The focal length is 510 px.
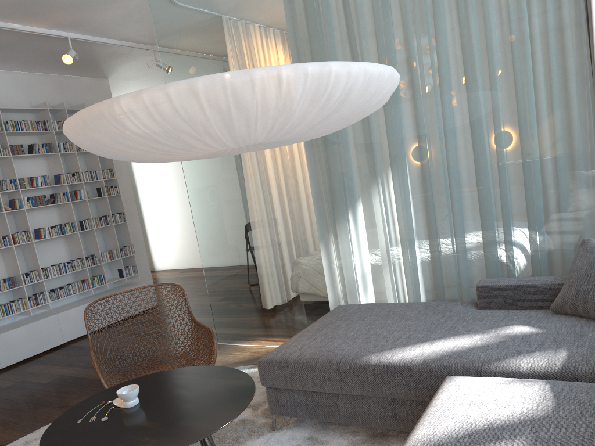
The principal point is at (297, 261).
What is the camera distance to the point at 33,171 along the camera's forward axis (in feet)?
17.6

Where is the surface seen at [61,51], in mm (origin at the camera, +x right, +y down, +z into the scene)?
(-2238, -1992, 4881)

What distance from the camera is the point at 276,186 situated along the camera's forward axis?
3692mm

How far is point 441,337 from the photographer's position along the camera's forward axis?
7.89 ft

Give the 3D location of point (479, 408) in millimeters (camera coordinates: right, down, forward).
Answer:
(608, 492, 1721)

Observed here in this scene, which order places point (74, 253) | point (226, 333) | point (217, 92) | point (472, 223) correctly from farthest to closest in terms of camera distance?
point (74, 253), point (226, 333), point (472, 223), point (217, 92)

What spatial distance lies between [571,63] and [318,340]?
192cm

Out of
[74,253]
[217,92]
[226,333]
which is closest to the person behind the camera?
[217,92]

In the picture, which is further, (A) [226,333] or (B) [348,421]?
(A) [226,333]

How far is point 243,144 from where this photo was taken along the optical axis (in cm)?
205

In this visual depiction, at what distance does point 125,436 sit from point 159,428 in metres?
0.12

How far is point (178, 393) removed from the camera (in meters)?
2.19

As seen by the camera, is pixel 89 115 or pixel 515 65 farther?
pixel 515 65

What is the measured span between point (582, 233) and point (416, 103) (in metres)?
1.18

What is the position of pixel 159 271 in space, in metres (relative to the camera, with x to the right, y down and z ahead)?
(-2.46, 0.18, 9.14)

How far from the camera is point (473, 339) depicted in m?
2.31

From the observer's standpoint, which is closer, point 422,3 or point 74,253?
point 422,3

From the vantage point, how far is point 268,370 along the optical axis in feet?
8.55

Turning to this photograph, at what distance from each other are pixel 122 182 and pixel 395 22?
4315 mm

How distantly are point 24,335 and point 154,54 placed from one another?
9.94 feet

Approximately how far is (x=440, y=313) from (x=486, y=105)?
119cm

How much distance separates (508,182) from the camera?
114 inches

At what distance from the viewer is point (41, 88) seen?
5.49m
